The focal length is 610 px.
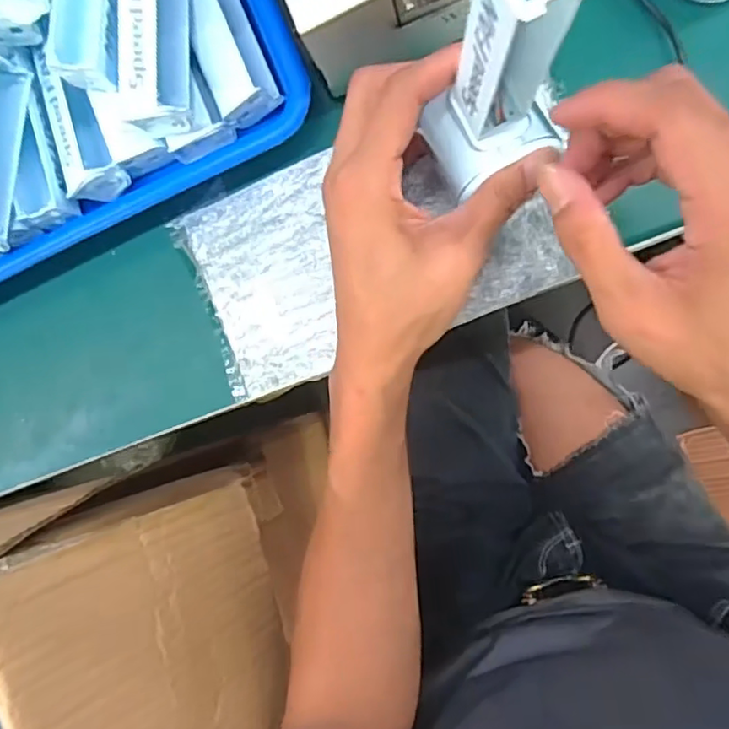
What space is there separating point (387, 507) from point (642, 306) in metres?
0.16

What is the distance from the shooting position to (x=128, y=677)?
1.048 ft

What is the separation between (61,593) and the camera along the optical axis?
12.35 inches

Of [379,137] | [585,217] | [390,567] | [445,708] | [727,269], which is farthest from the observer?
[445,708]

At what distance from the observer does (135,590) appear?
1.115 ft

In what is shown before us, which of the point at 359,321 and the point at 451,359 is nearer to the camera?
the point at 359,321

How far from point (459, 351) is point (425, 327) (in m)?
0.17

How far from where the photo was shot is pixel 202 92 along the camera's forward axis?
0.34 m

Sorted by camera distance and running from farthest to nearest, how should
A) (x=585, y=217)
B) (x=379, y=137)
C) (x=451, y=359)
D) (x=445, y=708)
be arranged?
(x=451, y=359) > (x=445, y=708) > (x=379, y=137) > (x=585, y=217)

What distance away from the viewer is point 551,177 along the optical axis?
0.758 ft

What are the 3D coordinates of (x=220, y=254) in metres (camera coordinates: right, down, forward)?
(-0.085, -0.065, 0.367)

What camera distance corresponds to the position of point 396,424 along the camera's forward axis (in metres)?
0.31

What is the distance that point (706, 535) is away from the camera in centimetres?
45.8

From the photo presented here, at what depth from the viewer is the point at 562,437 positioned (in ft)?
1.59

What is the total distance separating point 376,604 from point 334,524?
4.9 cm

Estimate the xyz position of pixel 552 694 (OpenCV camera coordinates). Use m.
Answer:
(0.104, 0.182, 0.329)

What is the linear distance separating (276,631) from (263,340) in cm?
20.2

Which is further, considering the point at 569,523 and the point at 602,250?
the point at 569,523

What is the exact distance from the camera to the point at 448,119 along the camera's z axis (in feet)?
0.95

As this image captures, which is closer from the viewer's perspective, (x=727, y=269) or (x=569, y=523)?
(x=727, y=269)

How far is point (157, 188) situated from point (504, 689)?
35.9 cm

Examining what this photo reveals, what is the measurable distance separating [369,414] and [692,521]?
0.32m

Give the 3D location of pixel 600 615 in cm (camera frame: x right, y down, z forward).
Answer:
(16.0, 16.9, 40.4)
